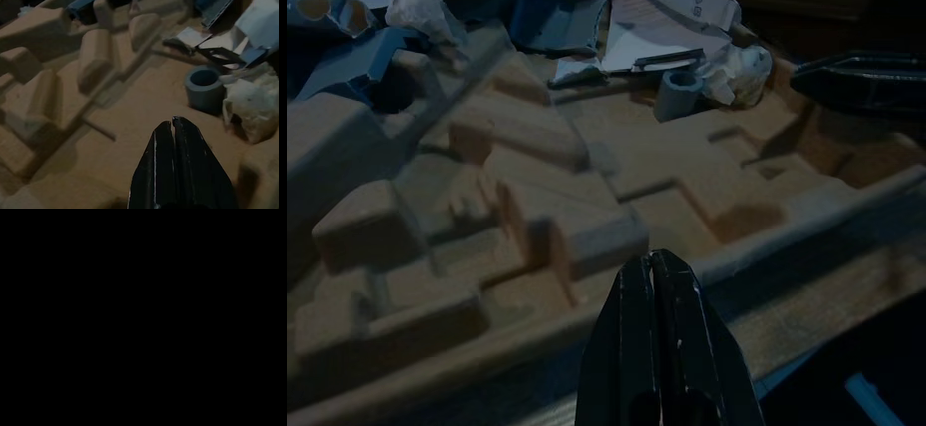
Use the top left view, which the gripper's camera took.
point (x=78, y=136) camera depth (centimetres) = 20.5
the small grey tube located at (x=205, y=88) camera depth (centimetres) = 16.7
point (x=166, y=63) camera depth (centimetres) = 23.7
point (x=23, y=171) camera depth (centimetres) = 18.7
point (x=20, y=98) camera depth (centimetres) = 21.2
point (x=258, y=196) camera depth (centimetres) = 10.2
